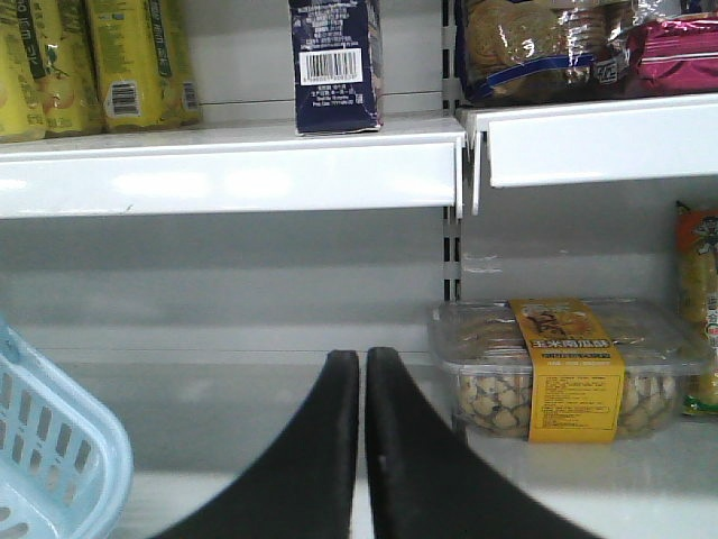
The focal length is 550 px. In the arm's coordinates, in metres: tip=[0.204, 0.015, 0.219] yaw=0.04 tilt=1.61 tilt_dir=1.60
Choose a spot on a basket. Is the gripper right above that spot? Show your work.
Basket: at (51, 462)
Where the gripper would land: below the image
Offset right in the image ≈ -0.212 m
Offset up in the image ≈ 0.209 m
Image right, in the arm's axes = (cos(yaw), sin(yaw)) = (cos(0.04), sin(0.04)) = (0.999, 0.040)
Image up, in the arm's axes = (-sin(yaw), cos(yaw)) = (-0.040, 0.999)
Move = offset right * image right + offset up * image up = -0.212 * (0.999, 0.040) + 0.209 * (-0.040, 0.999) = (-0.220, 0.200) m
Target = tip + move = (0.204, 0.015) + (-0.220, 0.200) = (-0.016, 0.215) m
Distance to move = sqrt((-0.220)^2 + 0.200^2) = 0.297 m
Lined up (within 0.02 m)? 0.297 >= 0.02, so no
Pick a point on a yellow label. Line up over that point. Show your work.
Yellow label: at (561, 376)
Where the gripper would land: below the image
Offset right in the image ≈ 0.167 m
Offset up in the image ≈ 0.303 m
Image right, in the arm's axes = (cos(yaw), sin(yaw)) = (cos(0.04), sin(0.04)) = (0.999, 0.040)
Image up, in the arm's axes = (-sin(yaw), cos(yaw)) = (-0.040, 0.999)
Move = offset right * image right + offset up * image up = 0.167 * (0.999, 0.040) + 0.303 * (-0.040, 0.999) = (0.155, 0.309) m
Target = tip + move = (0.204, 0.015) + (0.155, 0.309) = (0.359, 0.324) m
Distance to move = sqrt(0.155^2 + 0.309^2) = 0.346 m
Lined up to begin with (within 0.02 m)? 0.346 >= 0.02, so no
